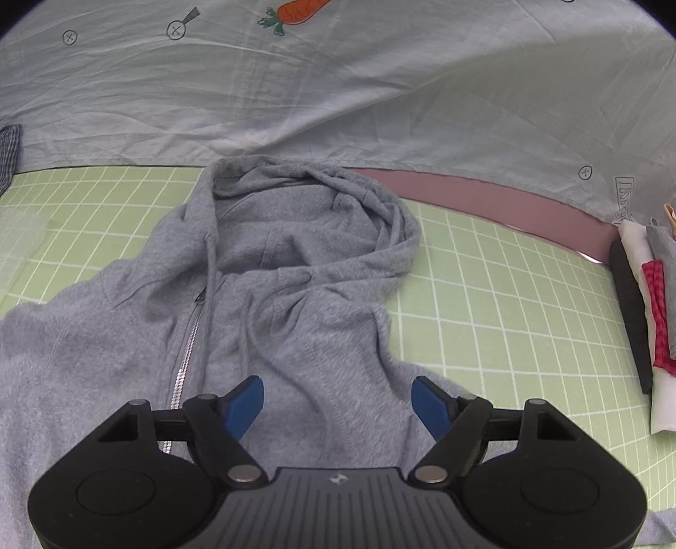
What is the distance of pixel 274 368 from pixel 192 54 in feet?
1.114

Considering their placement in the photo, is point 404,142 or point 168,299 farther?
point 404,142

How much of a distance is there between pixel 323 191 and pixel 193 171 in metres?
0.167

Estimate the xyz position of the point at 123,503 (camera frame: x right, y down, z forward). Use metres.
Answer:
(-0.042, 0.038, 0.042)

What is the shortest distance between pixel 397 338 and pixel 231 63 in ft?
1.074

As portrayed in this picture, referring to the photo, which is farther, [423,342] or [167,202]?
[167,202]

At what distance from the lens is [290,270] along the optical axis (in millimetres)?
236

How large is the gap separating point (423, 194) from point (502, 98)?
0.538 feet

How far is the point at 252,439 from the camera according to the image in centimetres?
17.5

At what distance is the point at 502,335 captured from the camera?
0.281 meters

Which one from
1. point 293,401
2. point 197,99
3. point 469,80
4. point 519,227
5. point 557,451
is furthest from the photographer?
point 519,227

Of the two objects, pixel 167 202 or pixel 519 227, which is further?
pixel 519 227

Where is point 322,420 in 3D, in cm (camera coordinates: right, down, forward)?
(-0.9, 6.9, 18.7)

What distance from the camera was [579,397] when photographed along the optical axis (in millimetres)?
258

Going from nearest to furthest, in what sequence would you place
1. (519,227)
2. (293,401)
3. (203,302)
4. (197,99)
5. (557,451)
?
(557,451) → (293,401) → (203,302) → (197,99) → (519,227)

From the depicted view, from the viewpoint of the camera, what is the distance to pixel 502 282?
324mm

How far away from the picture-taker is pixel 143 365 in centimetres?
17.7

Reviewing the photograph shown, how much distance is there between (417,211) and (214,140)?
10.25 inches

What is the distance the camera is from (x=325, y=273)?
0.241 metres

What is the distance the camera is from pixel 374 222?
0.319 metres

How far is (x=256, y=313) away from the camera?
0.211m

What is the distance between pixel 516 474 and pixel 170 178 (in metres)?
0.406

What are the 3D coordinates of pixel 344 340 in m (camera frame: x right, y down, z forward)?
(0.004, 0.021, 0.209)
